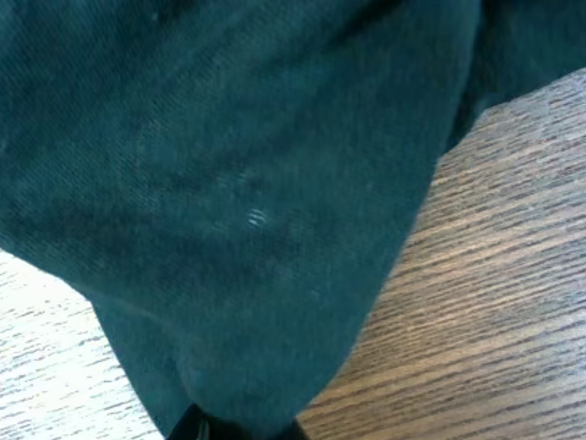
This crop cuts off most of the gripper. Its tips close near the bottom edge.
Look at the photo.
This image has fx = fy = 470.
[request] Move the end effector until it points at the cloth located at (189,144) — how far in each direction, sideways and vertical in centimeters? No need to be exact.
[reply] Left: 1 centimetre and up: 6 centimetres.
